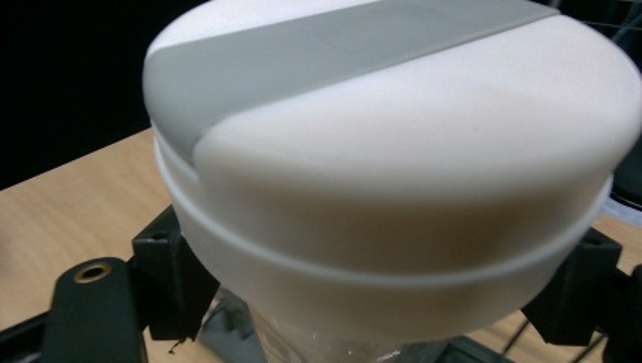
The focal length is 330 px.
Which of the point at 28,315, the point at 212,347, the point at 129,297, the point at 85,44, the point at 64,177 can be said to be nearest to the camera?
the point at 129,297

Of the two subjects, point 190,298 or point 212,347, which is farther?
point 212,347

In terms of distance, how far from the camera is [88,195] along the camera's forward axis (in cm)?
37.4

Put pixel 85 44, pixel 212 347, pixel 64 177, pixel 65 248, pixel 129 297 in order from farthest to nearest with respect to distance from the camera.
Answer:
pixel 85 44, pixel 64 177, pixel 65 248, pixel 212 347, pixel 129 297

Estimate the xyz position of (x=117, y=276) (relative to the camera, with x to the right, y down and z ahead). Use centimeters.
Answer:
(-3.9, 1.8, 6.2)

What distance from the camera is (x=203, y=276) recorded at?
3.08 inches

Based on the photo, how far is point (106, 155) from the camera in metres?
0.436

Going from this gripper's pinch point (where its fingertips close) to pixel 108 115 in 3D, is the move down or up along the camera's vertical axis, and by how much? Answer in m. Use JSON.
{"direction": "up", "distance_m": 0.141}

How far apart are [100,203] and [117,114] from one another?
1.308 ft

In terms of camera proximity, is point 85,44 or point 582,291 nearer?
point 582,291

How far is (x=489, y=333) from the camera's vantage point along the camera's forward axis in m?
0.251

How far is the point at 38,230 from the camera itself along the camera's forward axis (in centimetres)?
33.8

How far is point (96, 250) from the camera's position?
0.315 m

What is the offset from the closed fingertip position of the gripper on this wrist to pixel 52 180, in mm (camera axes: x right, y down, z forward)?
(-334, -7, 284)

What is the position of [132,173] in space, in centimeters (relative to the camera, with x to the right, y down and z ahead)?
(-23.2, -1.0, 40.4)

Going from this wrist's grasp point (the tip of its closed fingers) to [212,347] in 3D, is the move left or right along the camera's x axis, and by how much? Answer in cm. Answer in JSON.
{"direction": "left", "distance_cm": 8.5}

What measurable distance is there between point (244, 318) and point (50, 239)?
0.773 ft

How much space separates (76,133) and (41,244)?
1.333 feet

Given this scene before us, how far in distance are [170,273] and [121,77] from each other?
0.734 metres

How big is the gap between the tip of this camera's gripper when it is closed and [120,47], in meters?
0.711

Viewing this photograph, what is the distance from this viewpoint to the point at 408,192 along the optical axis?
1.60 inches

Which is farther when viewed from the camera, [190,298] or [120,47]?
[120,47]

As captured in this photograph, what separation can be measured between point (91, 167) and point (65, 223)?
0.097 m

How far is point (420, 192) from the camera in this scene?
41 mm

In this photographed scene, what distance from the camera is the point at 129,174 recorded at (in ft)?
1.319

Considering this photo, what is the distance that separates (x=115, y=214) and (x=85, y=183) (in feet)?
0.260

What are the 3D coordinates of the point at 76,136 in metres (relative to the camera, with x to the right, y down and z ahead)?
(-0.481, -0.087, 0.644)
